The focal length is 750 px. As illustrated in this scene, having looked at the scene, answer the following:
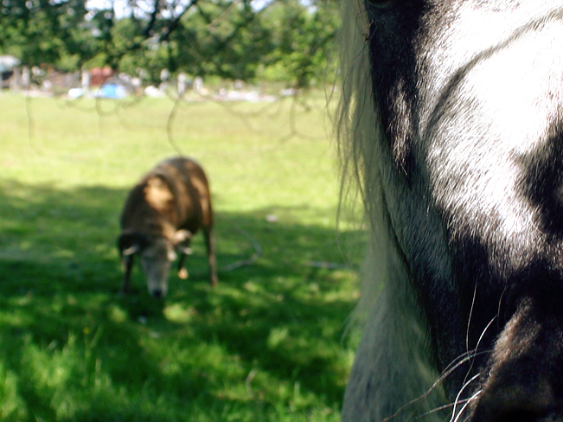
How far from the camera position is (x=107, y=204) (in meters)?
14.6

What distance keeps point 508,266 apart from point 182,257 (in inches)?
373

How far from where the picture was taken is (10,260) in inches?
369

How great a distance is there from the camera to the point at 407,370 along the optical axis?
1831 mm

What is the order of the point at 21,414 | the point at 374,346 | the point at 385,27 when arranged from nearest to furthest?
the point at 385,27, the point at 374,346, the point at 21,414

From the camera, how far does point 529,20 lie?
3.85ft

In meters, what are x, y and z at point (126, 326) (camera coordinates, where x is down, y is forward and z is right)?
(1.01, 6.77, -1.34)

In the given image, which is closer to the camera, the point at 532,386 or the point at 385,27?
the point at 532,386

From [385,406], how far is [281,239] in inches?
384

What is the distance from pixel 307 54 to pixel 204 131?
930 inches

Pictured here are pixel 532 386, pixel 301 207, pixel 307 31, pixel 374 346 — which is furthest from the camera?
pixel 301 207

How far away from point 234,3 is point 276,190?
11116mm

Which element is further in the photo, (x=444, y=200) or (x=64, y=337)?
(x=64, y=337)

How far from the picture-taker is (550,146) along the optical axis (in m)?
1.08

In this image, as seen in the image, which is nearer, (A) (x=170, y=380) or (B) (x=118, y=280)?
(A) (x=170, y=380)

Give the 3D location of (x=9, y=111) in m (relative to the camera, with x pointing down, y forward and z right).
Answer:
(-4.69, 35.90, -12.64)

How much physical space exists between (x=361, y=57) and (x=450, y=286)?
69cm

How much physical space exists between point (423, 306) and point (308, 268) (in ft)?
26.3

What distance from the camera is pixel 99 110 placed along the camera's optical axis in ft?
18.6

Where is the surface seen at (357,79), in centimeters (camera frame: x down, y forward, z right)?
(-32, 181, 19)

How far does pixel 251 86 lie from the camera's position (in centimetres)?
597

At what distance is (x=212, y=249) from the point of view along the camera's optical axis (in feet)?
32.8

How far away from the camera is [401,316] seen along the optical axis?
1779 mm
